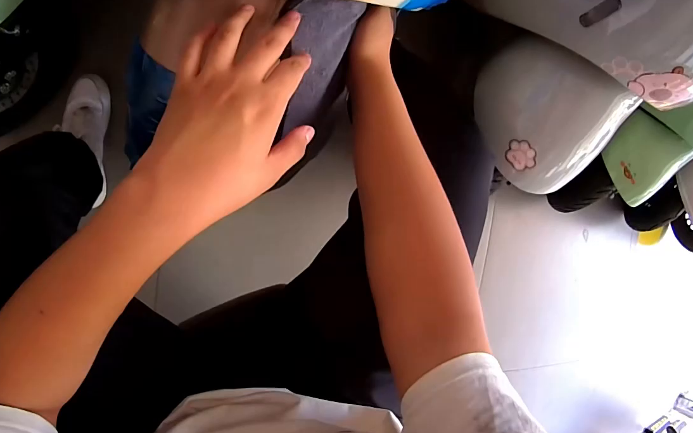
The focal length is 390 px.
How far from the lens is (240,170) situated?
0.241 m

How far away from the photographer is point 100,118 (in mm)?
642

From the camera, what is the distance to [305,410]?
14.31 inches

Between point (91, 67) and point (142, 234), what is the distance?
0.640m

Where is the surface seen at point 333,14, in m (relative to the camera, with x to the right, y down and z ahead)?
(-0.007, -0.183, 0.321)

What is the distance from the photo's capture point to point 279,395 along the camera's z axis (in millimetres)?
382

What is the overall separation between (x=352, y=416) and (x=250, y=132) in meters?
0.296

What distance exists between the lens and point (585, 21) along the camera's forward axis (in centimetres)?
36.1

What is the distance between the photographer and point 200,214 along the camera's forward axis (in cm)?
23.0

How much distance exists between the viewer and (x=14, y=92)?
0.504 meters

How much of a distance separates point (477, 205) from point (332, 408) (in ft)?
0.912

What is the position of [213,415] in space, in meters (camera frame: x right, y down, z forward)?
(-0.125, 0.204, 0.341)

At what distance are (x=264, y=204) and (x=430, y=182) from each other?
680 mm

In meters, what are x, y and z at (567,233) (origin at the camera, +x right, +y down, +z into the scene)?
(0.720, 0.062, 1.117)

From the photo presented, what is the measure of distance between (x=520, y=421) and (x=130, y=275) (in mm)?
287

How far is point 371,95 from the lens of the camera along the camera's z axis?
0.373 metres

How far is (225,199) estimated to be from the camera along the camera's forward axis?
239 millimetres
